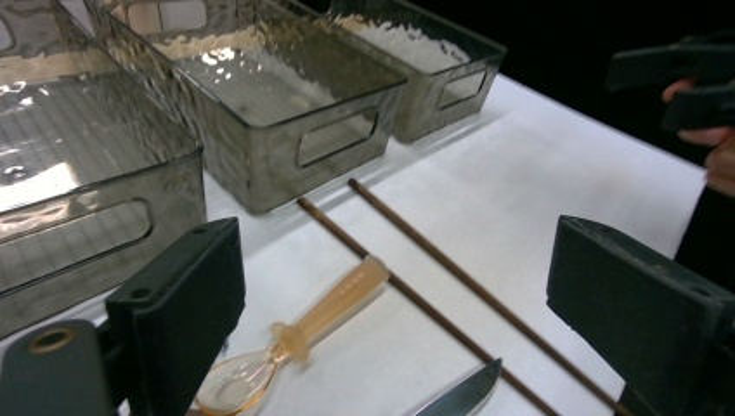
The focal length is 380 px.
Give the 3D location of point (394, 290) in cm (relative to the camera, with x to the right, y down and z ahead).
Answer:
(1.8, 5.4, 25.1)

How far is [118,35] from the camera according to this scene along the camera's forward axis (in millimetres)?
303

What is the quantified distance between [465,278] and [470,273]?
0.43 inches

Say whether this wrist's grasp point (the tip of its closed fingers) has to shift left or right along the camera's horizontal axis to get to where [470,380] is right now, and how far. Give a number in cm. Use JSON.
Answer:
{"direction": "right", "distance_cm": 4.8}

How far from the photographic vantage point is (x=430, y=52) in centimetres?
48.3

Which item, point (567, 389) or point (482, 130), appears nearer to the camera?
point (567, 389)

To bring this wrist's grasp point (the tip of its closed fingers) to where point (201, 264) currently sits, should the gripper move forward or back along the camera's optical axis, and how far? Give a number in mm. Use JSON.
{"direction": "back", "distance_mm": 41}

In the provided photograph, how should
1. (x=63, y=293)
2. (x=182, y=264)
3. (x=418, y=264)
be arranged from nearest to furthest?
(x=182, y=264), (x=63, y=293), (x=418, y=264)

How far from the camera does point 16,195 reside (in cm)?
24.4

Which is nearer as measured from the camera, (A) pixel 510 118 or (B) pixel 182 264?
(B) pixel 182 264

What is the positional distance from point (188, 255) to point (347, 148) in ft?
0.786

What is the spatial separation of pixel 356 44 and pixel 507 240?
23.2cm

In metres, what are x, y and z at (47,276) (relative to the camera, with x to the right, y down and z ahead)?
(-0.153, 0.033, 0.179)

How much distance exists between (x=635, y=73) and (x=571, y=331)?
192 millimetres

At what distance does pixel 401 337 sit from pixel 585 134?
398 mm

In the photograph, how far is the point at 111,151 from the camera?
28.9 centimetres

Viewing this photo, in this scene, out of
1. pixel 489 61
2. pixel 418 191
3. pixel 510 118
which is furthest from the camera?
pixel 510 118

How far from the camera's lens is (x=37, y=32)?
317 mm

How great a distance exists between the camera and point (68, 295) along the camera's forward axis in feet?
0.630

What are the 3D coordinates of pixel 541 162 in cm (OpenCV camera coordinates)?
(18.9, -5.0, 40.7)

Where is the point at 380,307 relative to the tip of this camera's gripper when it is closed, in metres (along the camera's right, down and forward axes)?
(-0.001, 0.055, 0.125)

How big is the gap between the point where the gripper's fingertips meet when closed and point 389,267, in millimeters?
154

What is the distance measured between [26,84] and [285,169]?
0.268 meters

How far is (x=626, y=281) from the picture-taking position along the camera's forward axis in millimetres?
73

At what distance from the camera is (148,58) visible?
0.922 feet

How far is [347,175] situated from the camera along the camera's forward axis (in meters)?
0.327
